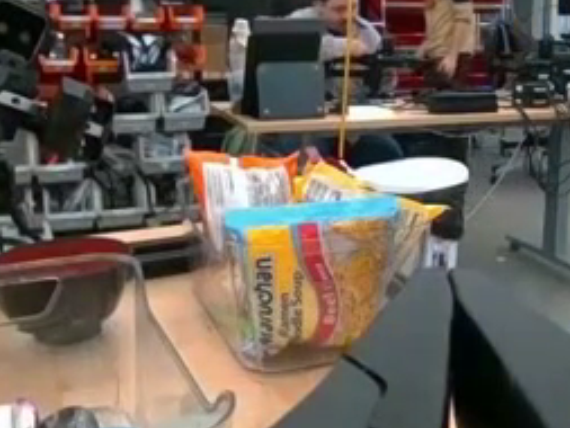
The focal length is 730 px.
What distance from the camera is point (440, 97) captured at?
2.560 m

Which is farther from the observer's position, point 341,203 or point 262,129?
point 262,129

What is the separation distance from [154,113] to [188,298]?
1651 mm

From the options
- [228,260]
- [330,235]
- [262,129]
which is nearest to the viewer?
[330,235]

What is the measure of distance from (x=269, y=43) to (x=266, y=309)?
1914 millimetres

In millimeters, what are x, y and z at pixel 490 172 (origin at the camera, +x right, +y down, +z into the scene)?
(1329, -270, 4591)

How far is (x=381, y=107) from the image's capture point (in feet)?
8.697

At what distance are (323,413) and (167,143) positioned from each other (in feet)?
7.644

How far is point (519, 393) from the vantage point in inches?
2.64

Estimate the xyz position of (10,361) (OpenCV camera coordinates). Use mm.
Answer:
(-211, 113, 602)

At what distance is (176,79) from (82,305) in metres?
1.798

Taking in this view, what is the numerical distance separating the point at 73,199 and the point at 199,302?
1699 millimetres

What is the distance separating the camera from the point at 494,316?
3.32 inches

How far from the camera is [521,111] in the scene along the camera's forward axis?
259.9cm

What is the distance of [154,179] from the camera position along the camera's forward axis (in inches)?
93.90

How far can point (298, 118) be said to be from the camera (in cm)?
243.0

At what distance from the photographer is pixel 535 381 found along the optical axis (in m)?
0.067

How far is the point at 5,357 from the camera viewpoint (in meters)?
0.604

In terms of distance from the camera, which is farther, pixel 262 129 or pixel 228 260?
pixel 262 129

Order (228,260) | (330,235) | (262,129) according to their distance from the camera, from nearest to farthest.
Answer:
(330,235) → (228,260) → (262,129)

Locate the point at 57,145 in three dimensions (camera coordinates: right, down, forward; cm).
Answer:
(-16.9, -5.3, 56.9)

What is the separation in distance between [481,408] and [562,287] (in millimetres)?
3038

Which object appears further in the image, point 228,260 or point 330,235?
point 228,260
